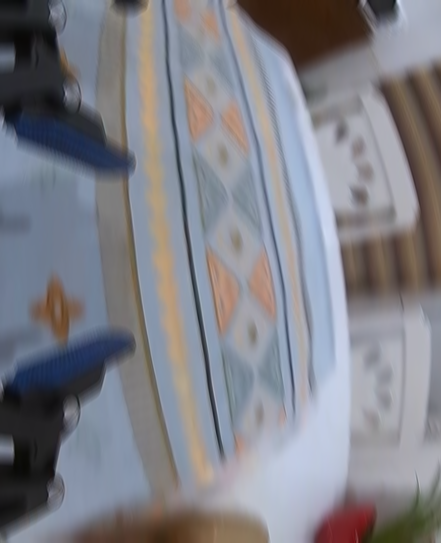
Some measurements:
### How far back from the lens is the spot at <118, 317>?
around 214mm

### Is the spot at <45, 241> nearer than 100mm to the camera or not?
no

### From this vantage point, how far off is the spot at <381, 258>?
around 1583mm

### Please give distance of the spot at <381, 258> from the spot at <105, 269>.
around 1726mm

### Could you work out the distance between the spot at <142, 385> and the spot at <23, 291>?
around 116mm

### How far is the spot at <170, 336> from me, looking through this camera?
around 246mm

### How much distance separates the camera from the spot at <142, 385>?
around 220mm

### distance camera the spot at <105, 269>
around 211mm

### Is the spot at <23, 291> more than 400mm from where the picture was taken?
no

